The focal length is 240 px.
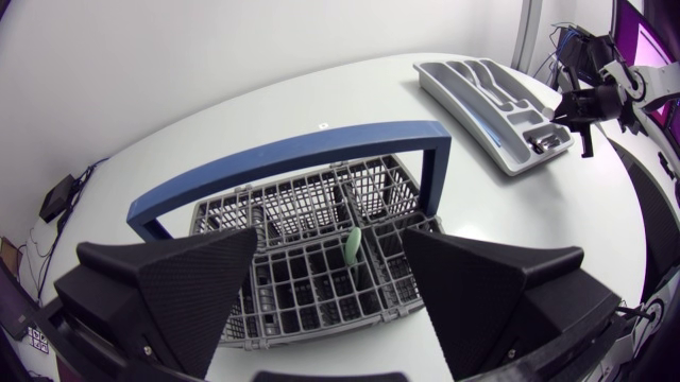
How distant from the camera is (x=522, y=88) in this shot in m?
0.455

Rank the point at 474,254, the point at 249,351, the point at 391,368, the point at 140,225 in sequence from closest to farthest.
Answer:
the point at 474,254, the point at 140,225, the point at 391,368, the point at 249,351

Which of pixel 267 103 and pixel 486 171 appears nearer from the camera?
pixel 486 171

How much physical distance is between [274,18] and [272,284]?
0.609 meters

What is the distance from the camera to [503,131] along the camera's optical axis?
38.5 cm

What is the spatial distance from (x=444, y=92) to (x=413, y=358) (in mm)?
463

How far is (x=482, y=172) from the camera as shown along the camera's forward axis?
1.156 ft

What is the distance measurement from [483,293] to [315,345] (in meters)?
0.243

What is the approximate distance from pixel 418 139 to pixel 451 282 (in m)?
0.075

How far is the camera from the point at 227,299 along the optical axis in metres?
0.080

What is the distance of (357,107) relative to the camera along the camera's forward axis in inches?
20.00

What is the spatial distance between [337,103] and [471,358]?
0.527 m

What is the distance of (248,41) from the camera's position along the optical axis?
21.27 inches

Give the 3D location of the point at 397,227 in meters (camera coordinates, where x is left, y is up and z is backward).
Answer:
(-0.056, -0.045, -0.189)

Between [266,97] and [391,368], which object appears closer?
[391,368]

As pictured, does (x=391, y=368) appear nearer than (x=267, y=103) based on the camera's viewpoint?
Yes

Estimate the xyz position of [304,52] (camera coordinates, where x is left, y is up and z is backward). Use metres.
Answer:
(0.073, 0.343, -0.621)

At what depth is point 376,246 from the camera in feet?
0.586

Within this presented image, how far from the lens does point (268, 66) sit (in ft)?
2.013

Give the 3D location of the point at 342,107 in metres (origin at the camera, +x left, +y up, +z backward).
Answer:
(-0.028, 0.144, -0.514)

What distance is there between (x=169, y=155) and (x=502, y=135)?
742mm

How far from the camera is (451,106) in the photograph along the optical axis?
443 mm

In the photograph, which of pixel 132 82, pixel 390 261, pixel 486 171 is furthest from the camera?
pixel 132 82
